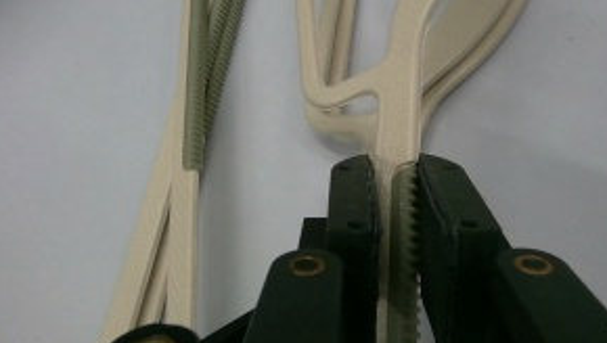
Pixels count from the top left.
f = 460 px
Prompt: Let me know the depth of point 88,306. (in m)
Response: 0.170

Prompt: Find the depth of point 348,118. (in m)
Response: 0.138

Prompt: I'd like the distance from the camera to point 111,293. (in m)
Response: 0.168

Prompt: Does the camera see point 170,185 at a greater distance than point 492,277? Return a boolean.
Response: true

